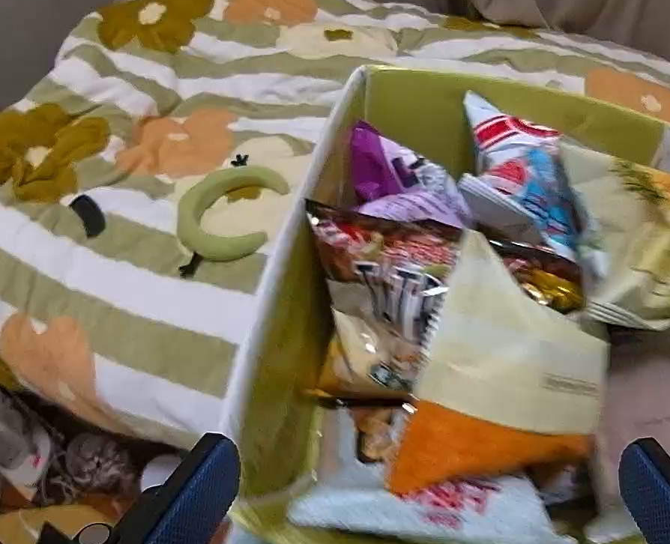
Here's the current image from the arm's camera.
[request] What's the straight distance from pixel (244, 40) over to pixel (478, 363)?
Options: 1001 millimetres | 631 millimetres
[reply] 1001 millimetres
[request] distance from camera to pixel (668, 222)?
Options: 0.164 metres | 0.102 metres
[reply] 0.164 metres
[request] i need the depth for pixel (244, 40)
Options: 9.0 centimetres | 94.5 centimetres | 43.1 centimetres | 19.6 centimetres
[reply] 94.5 centimetres
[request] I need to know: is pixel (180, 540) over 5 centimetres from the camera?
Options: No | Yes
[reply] Yes
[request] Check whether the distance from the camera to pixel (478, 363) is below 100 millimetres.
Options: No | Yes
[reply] No
